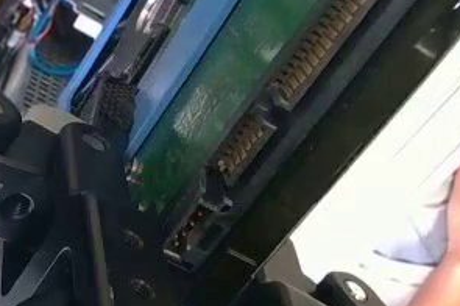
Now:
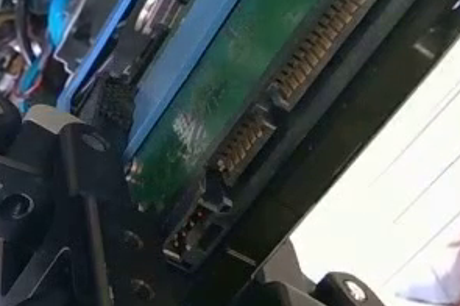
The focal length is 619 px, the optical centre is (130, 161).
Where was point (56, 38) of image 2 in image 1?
out of view
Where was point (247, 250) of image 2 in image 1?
on the gripper
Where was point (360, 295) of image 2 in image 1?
on the gripper
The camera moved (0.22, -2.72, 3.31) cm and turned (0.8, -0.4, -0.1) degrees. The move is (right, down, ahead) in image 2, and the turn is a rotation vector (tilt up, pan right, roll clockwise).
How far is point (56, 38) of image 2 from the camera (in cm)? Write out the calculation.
In image 1: out of view, so can't triangulate
Estimated depth ≈ 28.0 cm
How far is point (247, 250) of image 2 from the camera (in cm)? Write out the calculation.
In image 1: it moves with the camera, so can't triangulate
Estimated depth ≈ 10.7 cm
